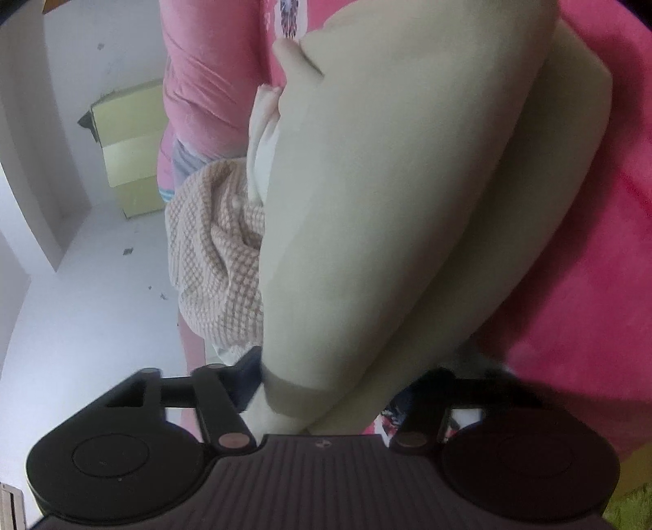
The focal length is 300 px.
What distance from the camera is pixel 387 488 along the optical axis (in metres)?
0.044

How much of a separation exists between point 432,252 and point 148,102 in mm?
2310

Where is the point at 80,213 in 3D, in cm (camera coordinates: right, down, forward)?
(-241.8, -69.0, 225.2)

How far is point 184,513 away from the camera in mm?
34

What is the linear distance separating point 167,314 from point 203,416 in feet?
5.662

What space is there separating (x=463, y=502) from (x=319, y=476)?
0.086 feet

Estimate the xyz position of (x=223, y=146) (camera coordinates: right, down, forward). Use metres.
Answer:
(-0.213, -0.288, 0.575)

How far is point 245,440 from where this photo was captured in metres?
0.057

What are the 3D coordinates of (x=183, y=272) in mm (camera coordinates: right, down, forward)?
(-273, -20, 546)

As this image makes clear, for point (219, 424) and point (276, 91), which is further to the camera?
point (276, 91)

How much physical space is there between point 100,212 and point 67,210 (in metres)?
0.508

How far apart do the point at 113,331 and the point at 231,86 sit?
5.172 feet

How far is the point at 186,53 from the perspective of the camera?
447mm

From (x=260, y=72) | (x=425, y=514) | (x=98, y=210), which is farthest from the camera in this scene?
(x=98, y=210)

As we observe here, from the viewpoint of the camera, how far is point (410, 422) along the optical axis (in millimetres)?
65

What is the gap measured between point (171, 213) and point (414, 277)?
0.636 m

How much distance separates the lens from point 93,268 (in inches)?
70.17

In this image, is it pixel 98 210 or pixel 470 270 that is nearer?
pixel 470 270

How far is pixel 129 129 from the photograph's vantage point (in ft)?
5.398

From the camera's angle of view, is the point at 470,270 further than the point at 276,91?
No

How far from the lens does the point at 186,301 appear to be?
0.534 meters

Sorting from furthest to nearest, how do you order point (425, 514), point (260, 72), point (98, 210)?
point (98, 210) → point (260, 72) → point (425, 514)

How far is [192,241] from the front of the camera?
20.37 inches
